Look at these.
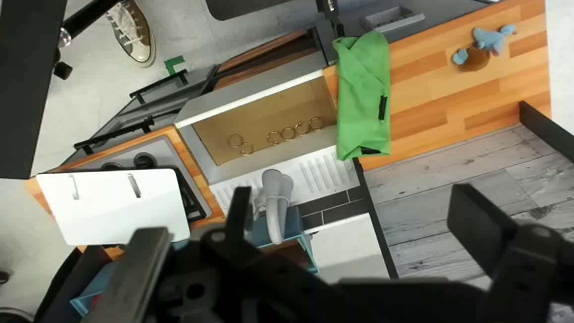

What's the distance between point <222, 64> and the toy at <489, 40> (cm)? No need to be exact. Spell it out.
seventy-eight centimetres
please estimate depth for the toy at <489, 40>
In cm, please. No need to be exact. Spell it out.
sixty-one centimetres
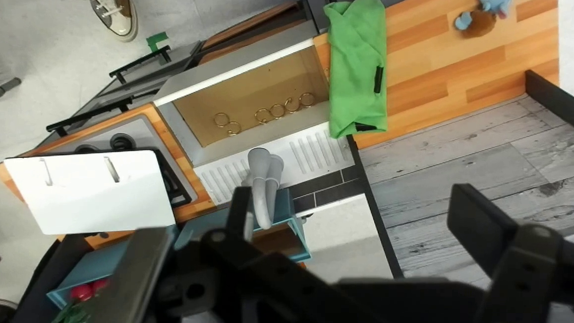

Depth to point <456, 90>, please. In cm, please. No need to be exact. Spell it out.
sixty-five centimetres
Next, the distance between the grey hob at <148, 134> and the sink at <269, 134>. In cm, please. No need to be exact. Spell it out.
twenty-four centimetres
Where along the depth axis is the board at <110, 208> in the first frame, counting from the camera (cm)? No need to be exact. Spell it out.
eighty-three centimetres
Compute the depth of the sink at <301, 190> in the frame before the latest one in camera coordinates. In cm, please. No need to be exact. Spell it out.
eighty-five centimetres
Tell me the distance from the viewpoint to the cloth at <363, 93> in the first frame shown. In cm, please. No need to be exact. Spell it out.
sixty-six centimetres
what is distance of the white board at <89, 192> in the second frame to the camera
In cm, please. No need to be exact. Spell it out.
seventy-seven centimetres
